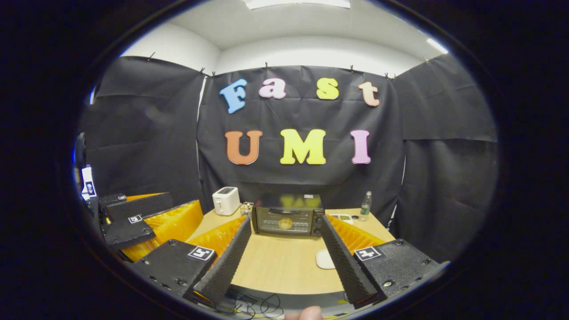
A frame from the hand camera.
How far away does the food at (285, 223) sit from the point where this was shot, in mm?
I'd estimate 640 millimeters.
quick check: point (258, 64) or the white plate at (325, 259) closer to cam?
The white plate at (325, 259) is nearer.
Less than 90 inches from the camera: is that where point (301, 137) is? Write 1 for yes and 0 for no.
1
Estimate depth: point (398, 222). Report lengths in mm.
Roughly 839 millimeters.
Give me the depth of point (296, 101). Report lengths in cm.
Around 108 centimeters.
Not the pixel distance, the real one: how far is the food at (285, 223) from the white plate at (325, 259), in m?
Around 0.28 meters, point to point.
